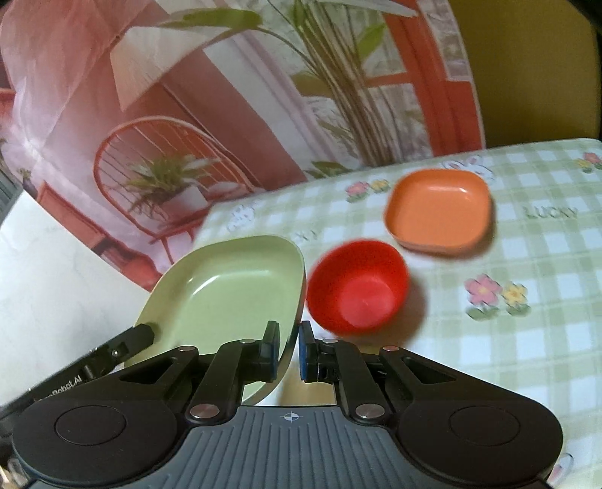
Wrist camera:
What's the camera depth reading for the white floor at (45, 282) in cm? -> 85.4
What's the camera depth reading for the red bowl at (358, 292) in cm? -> 34.5
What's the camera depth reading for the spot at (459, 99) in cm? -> 35.0
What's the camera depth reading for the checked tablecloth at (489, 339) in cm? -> 23.8
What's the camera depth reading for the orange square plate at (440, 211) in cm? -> 35.5
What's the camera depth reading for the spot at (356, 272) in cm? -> 34.8
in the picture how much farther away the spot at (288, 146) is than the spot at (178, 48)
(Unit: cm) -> 19.3
